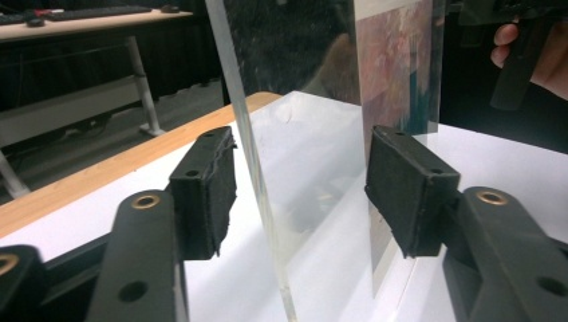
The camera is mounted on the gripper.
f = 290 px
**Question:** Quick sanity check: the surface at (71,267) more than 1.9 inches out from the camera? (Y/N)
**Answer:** Y

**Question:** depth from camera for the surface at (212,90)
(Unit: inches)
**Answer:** 104.4 inches

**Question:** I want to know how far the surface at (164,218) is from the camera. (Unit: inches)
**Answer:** 2.7 inches

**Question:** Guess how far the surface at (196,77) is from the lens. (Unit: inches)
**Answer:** 97.1 inches

